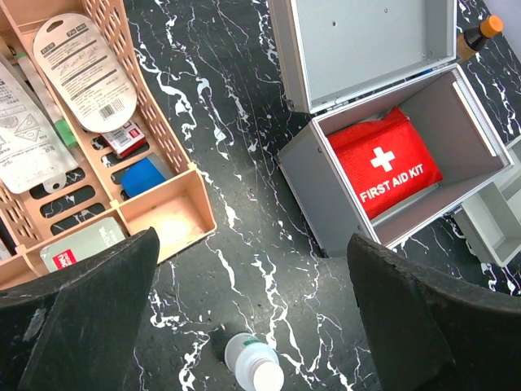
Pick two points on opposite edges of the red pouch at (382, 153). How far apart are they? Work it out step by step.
Real size ~ 12.1 cm
Endpoints: (366, 122), (405, 197)
Size in pixels = sqrt((405 - 366)**2 + (197 - 122)**2) = 85 px
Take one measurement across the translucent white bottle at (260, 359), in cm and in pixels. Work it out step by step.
Real size ~ 4.3 cm
Endpoints: (236, 376), (274, 351)
Size in pixels = sqrt((274 - 236)**2 + (376 - 351)**2) = 45 px
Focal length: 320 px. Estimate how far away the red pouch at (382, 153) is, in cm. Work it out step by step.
Distance = focal length * real size / size in pixels = 320 * 12.1 / 85 = 45.6 cm
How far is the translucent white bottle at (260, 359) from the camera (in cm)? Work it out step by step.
Distance = focal length * real size / size in pixels = 320 * 4.3 / 45 = 30.6 cm
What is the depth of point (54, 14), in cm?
37.4
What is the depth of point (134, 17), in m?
0.429
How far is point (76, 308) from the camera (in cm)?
8.3
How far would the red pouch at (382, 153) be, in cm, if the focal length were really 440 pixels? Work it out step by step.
Distance = focal length * real size / size in pixels = 440 * 12.1 / 85 = 62.6 cm
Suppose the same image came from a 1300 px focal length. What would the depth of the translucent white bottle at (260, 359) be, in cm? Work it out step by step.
Distance = focal length * real size / size in pixels = 1300 * 4.3 / 45 = 124.2 cm
